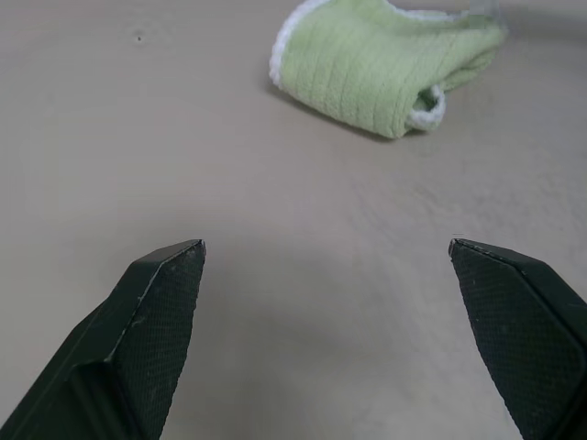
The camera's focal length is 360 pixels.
So how far is the point at (509, 330) from the point at (427, 16)? (in centimeters) Just the number.
25.0
So how far is the point at (542, 263) from the point at (159, 400)? (in centimeters) Just the number.
8.3
So how far is the point at (456, 149) from the point at (515, 236)? (in centimeters) Just the number.
7.1
